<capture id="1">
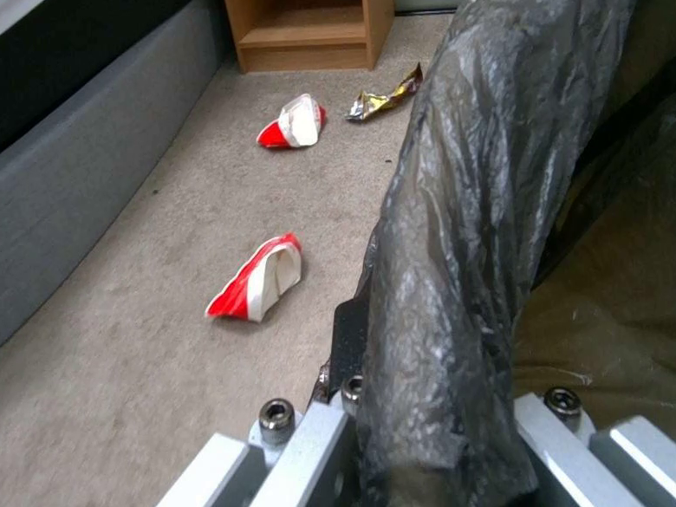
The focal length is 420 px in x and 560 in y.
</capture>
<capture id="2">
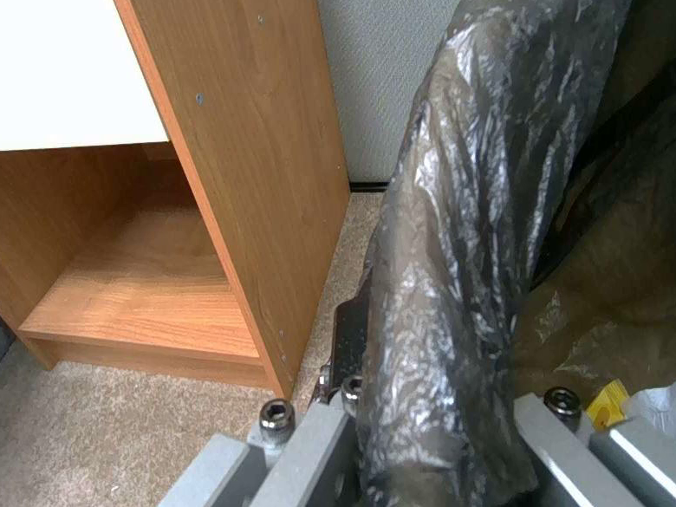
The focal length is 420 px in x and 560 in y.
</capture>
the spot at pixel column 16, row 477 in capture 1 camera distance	513 millimeters.
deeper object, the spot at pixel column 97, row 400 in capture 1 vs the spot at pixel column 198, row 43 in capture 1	The spot at pixel column 198, row 43 in capture 1.
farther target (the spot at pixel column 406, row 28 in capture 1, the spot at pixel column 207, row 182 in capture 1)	The spot at pixel column 406, row 28 in capture 1.
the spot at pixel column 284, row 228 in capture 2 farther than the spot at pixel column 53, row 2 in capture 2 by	174 millimeters.
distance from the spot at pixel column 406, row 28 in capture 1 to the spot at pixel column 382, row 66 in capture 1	189 millimeters.
